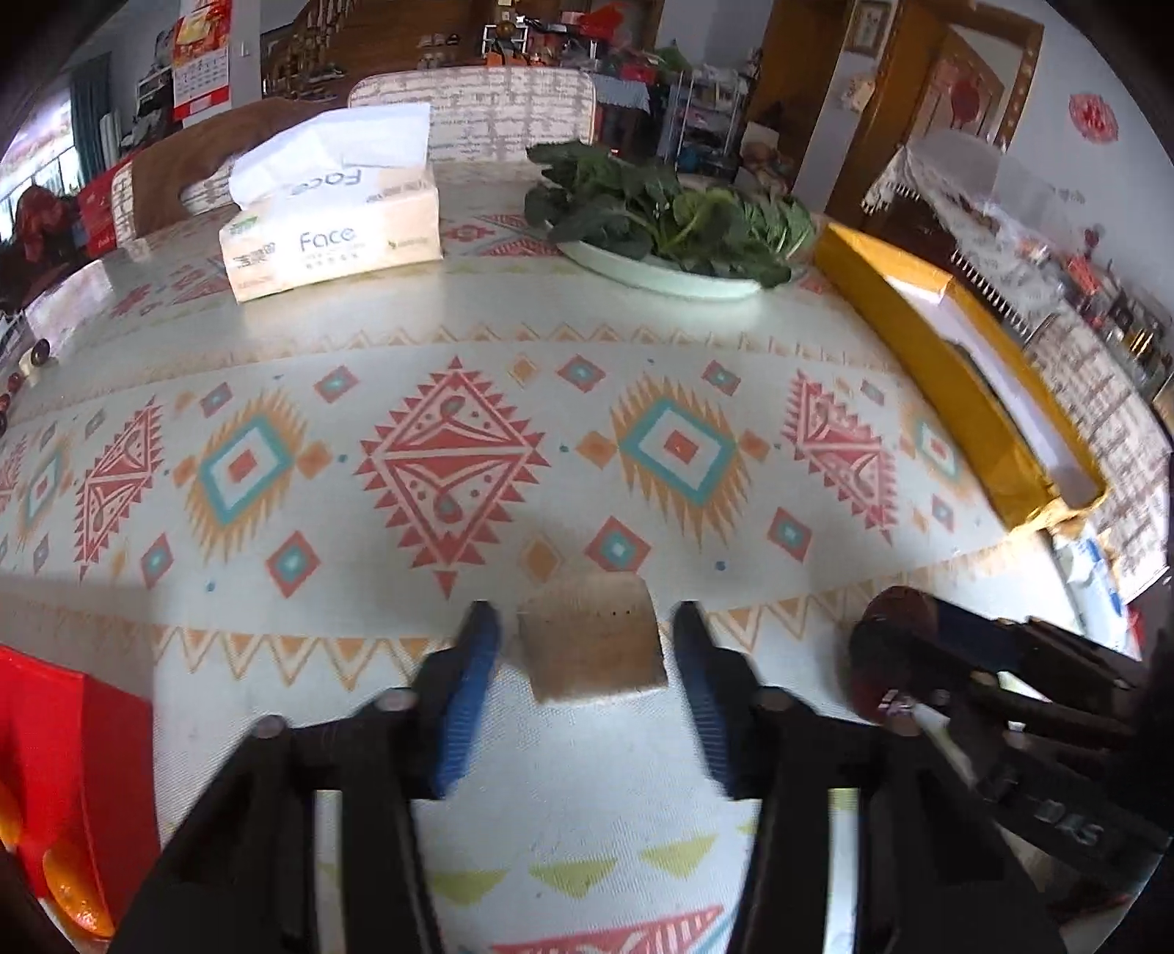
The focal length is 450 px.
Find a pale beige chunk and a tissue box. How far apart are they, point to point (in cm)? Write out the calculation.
Pale beige chunk: at (591, 635), depth: about 10.4 cm
Tissue box: at (331, 235), depth: about 19.9 cm
Gap in the image plane: about 23.5 cm
Depth gap = 19.9 - 10.4 = 9.5 cm
Straight-line distance = sqrt(gap in the image plane^2 + depth gap^2) = sqrt(23.5^2 + 9.5^2) = 25.3 cm
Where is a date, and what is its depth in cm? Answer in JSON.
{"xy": [885, 617], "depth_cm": 11.4}
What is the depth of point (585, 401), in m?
0.191
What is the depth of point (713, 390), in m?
0.209
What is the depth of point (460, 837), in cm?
9.4
